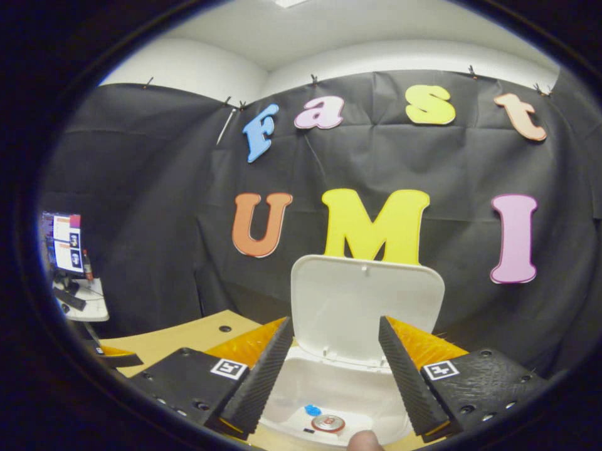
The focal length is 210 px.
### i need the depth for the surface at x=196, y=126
The camera is 983 millimeters from the surface at x=196, y=126.

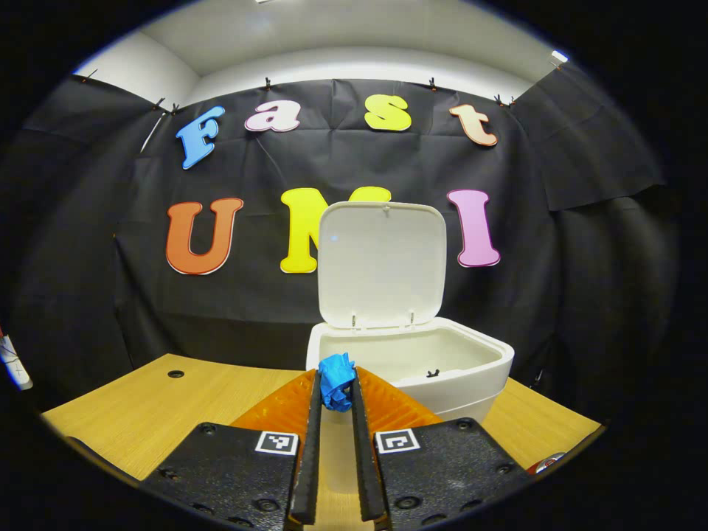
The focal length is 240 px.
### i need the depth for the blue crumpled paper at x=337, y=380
The camera is 127 millimeters from the blue crumpled paper at x=337, y=380.

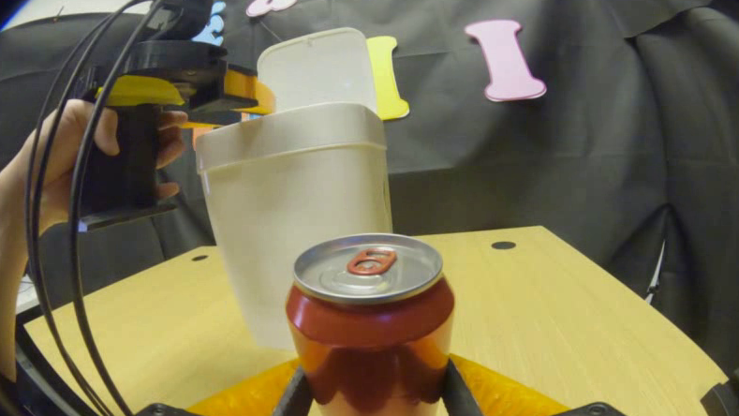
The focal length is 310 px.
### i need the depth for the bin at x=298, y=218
The camera is 286 millimeters from the bin at x=298, y=218.

